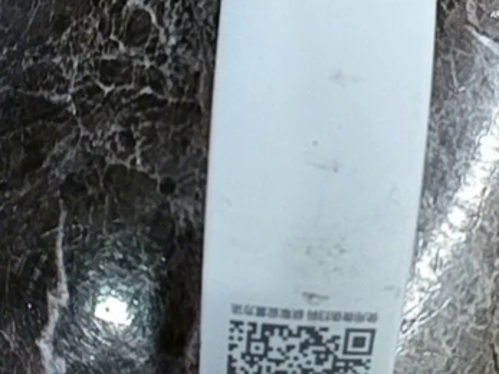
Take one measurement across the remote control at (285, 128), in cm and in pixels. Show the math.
True span ≈ 3.4 cm
Opposite edges: (210, 124), (425, 138)
Span in the image = √((425 − 210)² + (138 − 124)²) = 215 px
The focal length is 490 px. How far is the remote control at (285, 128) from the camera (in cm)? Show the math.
Depth = focal length × true span ÷ span in the image = 490 × 3.4 ÷ 215 = 7.7 cm
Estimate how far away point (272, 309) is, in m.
0.079
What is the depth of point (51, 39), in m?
0.096
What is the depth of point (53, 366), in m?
0.099
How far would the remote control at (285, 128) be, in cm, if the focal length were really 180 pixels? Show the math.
Depth = focal length × true span ÷ span in the image = 180 × 3.4 ÷ 215 = 2.8 cm
